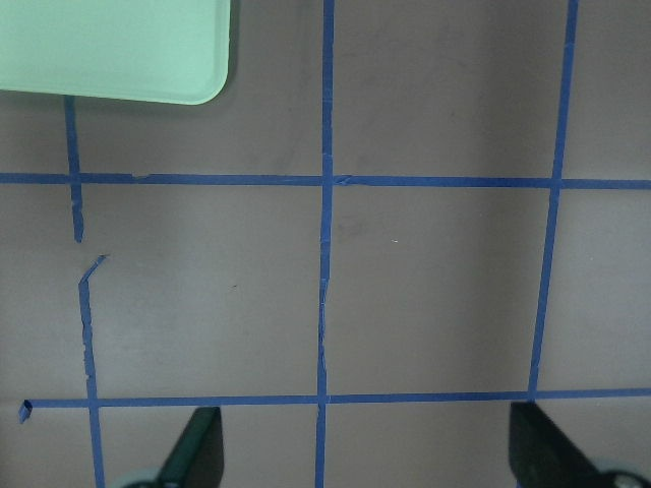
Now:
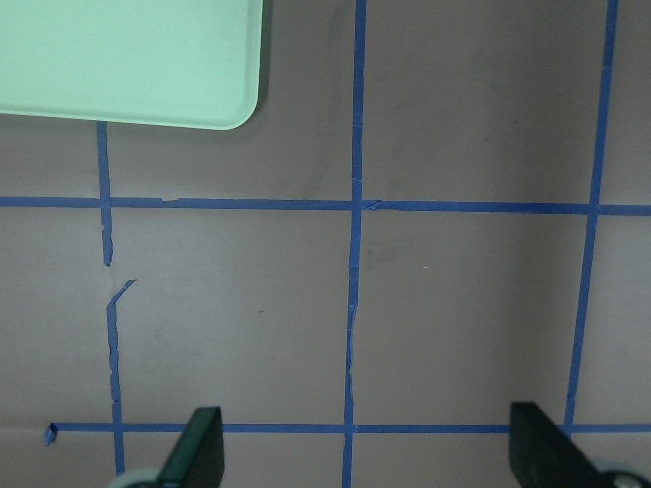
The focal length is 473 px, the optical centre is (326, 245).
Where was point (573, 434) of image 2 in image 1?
[537, 401]
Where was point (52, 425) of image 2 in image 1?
[26, 402]
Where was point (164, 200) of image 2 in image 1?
[135, 176]
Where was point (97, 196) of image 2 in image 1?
[66, 172]
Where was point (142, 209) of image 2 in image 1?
[113, 185]
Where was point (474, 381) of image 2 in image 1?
[443, 351]
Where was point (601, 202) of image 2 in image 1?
[563, 176]
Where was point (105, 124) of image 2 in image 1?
[73, 99]
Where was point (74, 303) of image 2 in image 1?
[46, 279]
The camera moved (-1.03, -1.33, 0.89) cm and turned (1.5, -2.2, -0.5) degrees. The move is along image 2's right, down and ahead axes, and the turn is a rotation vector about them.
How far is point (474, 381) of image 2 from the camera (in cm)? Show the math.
In image 1: (443, 351)
Lens distortion: small
With the camera's turn undone = (443, 351) rotated by (-1.5, 2.2, 0.5) degrees = (462, 366)
Parallax in y = 366 - 381 = -15 px
Pixels from centre = 366 - 245 = 121 px
Depth = (focal length × move down - pixels from centre × move ahead) / parallax = (473 × (-1.33) - 121 × 0.89) / (-15) = (-629.09 - 107.69) / (-15) = -736.78 / (-15) = 49.1 cm
